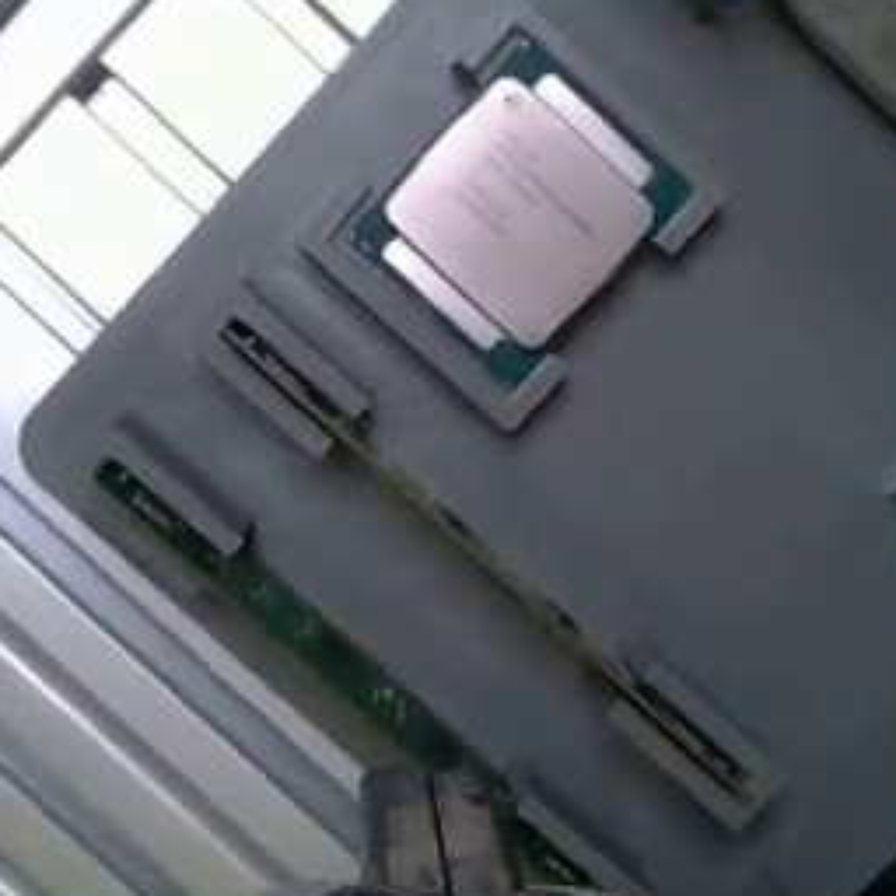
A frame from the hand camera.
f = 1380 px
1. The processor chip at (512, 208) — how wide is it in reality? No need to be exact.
approx. 4 centimeters
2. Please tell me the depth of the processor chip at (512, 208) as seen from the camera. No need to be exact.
approx. 27 centimeters
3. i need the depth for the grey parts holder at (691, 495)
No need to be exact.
approx. 29 centimeters
